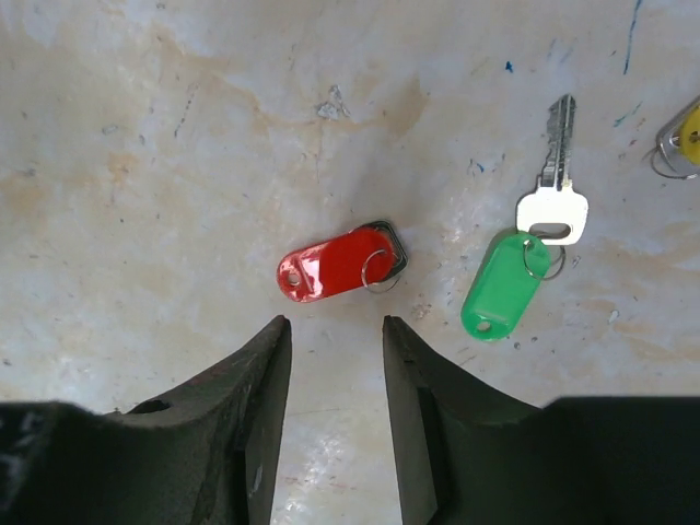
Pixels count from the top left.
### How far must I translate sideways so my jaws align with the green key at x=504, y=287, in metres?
Right by 0.064 metres

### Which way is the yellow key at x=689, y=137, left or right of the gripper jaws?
Right

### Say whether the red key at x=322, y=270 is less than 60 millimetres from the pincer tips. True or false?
True

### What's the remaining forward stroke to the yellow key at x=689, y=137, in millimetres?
45 millimetres

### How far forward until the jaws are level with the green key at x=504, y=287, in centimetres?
2.1 centimetres

